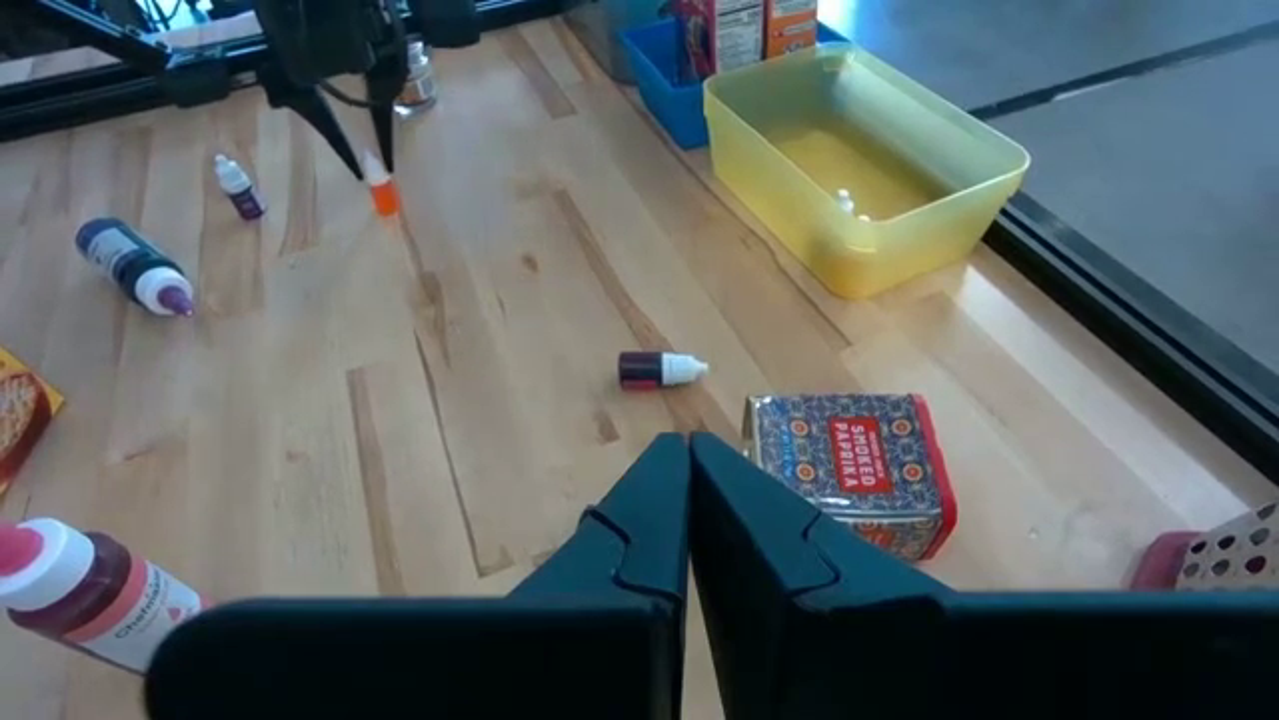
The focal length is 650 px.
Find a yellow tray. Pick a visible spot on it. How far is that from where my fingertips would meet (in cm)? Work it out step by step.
Where the fingertips would meet: at (697, 473), depth ≈ 10.9 cm
Yellow tray: at (828, 127), depth ≈ 50.4 cm
Forward = object depth − fingertip depth = 50.4 − 10.9 = 39.5 cm
Right of the fingertips ≈ 14.0 cm
Down from the fingertips ≈ -20.1 cm
Total distance = √(forward² + right² + down²) = √(39.5² + 14.0² + (-20.1)²) = 46.5 cm
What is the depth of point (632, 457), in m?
0.34
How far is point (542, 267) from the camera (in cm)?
43.2
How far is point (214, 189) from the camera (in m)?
0.51
